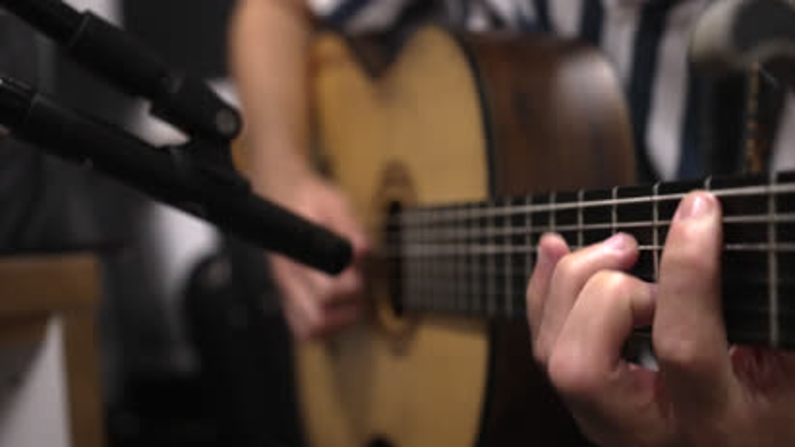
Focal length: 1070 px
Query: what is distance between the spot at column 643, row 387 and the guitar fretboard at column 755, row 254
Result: About 75 mm.
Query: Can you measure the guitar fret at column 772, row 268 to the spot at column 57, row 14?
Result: Looks like 254 mm.
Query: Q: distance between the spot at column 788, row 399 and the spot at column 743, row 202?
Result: 83 mm or so.
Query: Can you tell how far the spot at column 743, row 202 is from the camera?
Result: It's roughly 346 mm from the lens.
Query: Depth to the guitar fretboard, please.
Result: Its depth is about 346 mm.
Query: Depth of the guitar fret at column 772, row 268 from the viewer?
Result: Close to 340 mm.
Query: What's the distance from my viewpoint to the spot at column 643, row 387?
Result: I'd say 396 mm.
